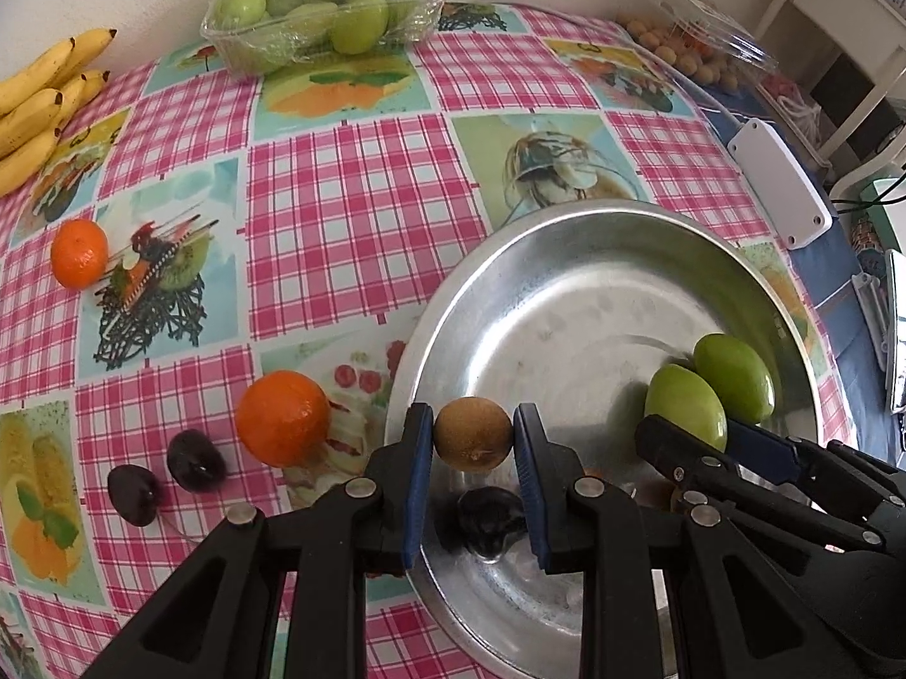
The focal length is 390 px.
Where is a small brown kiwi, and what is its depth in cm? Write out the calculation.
Position in the image: (472, 433)
Edges: (472, 396), (472, 473)
Apparent span = 473 - 396 = 77 px
Physical span ≈ 2.4 cm
Distance from the camera = focal length * physical span / apparent span = 390 * 2.4 / 77 = 12.2 cm
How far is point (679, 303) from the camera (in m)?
0.20
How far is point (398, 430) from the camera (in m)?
0.12
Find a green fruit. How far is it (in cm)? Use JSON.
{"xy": [736, 373], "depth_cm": 15.6}
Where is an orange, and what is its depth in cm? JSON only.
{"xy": [282, 416], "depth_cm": 11.8}
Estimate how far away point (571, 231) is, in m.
0.17
